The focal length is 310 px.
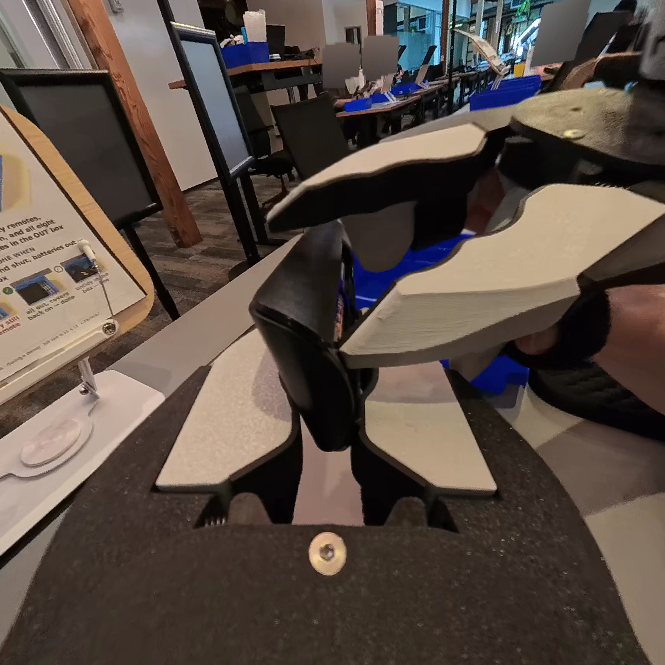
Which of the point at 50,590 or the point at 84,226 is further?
the point at 84,226

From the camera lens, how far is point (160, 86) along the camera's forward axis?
163.75 inches

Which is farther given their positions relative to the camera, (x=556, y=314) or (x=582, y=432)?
(x=582, y=432)

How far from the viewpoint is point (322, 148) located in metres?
1.34

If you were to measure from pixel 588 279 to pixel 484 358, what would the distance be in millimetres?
39

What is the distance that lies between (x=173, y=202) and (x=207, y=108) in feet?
7.60

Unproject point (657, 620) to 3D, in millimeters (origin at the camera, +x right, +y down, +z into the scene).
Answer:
(213, 188, 206)

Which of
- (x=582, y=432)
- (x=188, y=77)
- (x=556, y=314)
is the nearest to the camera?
(x=556, y=314)

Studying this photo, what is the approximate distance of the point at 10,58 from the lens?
2.72 meters

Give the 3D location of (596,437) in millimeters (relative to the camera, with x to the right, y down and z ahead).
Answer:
(257, 102, 307)

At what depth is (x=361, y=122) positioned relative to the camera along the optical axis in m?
3.94

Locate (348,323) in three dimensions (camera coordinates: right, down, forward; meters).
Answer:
(0.005, -0.003, 0.094)

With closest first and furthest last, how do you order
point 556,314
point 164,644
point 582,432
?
point 164,644 < point 556,314 < point 582,432

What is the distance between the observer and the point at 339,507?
288 mm

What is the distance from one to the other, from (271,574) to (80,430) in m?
0.46

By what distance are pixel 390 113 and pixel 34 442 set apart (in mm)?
4713

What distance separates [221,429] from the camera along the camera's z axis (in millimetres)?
74

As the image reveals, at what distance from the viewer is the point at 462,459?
69 millimetres

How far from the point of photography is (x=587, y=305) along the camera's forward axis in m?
0.09

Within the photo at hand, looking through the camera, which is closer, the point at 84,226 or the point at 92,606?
the point at 92,606

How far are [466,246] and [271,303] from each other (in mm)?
52

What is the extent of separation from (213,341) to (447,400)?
48.8cm

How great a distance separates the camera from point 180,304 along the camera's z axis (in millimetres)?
2124
